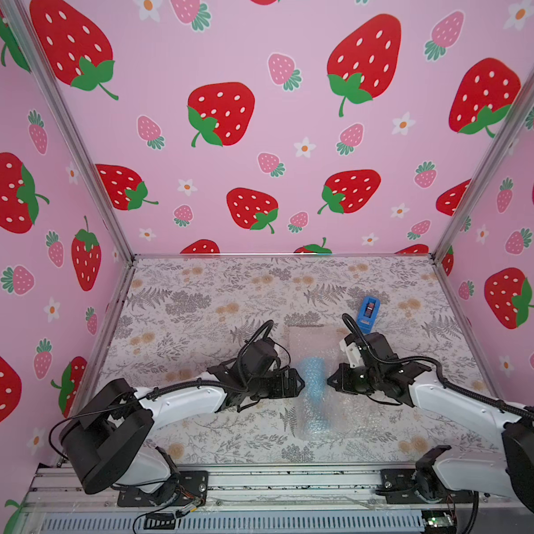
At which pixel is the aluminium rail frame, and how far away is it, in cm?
(255, 487), 77.0 cm
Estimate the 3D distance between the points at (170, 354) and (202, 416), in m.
0.221
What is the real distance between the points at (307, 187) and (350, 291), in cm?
38.5
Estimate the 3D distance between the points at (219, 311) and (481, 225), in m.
0.886
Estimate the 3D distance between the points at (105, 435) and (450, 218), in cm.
120.2
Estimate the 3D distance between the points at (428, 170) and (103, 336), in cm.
117.2
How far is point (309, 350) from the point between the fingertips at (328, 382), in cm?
9.4
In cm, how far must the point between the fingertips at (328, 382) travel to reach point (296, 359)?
10.2
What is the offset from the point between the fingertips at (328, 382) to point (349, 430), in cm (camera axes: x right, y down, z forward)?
5.1, 11.5, -3.1
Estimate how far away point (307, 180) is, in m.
1.037
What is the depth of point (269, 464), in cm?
79.9
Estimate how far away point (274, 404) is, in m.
0.883
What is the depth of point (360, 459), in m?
0.799
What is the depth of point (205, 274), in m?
1.185
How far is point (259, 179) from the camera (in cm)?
102.9
